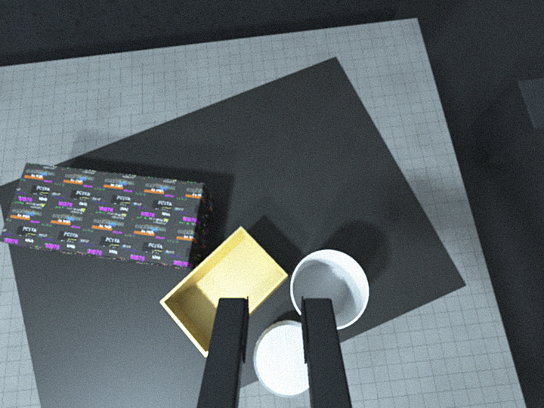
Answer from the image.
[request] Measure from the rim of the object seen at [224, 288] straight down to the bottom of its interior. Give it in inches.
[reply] 2 inches
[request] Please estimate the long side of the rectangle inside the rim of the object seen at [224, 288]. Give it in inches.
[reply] 5 inches
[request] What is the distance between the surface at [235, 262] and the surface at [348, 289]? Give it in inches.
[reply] 6 inches
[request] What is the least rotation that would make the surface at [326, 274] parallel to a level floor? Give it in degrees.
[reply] 0 degrees
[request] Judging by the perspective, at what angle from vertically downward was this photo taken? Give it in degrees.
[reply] 16 degrees
